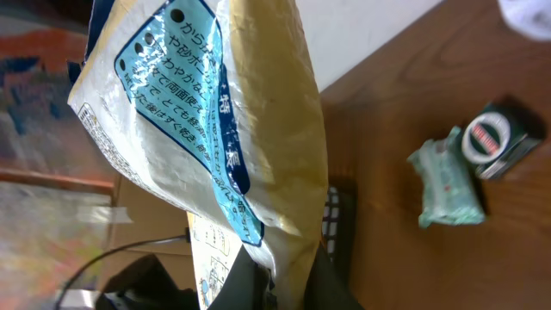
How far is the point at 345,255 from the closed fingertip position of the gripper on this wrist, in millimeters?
552

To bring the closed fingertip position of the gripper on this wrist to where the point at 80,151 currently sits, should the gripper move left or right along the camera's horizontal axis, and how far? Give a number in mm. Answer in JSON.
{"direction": "left", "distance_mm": 614}

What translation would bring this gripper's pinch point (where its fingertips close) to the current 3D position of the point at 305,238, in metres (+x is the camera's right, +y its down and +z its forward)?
(0.008, -0.014, -0.026)

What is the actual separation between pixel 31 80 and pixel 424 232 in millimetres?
1114

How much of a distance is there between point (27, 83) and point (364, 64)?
0.99 meters

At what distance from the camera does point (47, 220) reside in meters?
0.87

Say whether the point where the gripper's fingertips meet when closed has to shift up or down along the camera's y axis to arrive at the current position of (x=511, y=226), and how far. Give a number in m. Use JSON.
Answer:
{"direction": "down", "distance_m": 0.043}

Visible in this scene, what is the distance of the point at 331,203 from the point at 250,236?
537mm

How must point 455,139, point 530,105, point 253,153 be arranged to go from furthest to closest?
point 455,139 → point 530,105 → point 253,153

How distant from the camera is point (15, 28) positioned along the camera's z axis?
836mm

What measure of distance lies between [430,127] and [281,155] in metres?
0.44

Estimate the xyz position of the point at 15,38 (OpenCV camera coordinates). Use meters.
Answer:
(-0.778, -0.348, 0.837)

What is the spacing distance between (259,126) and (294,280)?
3.8 centimetres

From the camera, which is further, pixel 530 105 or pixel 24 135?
pixel 24 135

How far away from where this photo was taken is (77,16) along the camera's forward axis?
2.843 feet

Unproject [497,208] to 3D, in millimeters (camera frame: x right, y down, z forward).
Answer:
(254, 62, 313)

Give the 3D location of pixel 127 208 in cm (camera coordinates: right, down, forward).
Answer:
(-47.7, 18.1, 91.4)

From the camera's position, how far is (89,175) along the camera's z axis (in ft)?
2.92

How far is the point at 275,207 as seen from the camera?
6.8 centimetres

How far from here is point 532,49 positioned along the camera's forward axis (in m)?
0.31

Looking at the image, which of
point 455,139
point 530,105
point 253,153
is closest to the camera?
point 253,153

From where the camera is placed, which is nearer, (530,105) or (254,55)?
(254,55)

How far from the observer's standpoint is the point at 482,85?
14.08 inches

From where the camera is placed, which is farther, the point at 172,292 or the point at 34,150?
the point at 34,150

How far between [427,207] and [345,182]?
311mm

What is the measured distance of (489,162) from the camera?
1.000ft

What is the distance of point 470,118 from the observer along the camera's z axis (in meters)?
0.37
